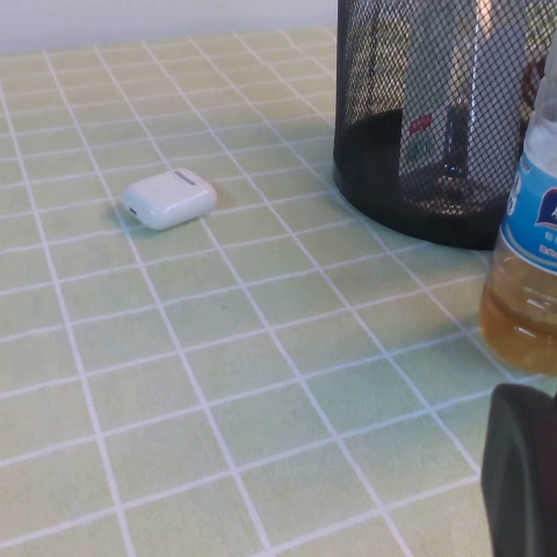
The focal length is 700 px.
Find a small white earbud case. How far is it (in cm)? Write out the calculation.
Location: (172, 197)
Endpoints: (130, 212), (210, 185)
Size in the image = sqrt((210 - 130)^2 + (212 - 185)^2) = 84 px
Physical size: about 5.4 cm
Distance from the camera = focal length * physical size / size in the image = 700 * 5.4 / 84 = 45.0 cm
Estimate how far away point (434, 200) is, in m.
0.43
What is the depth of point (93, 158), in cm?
51.7
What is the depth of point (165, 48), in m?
0.71
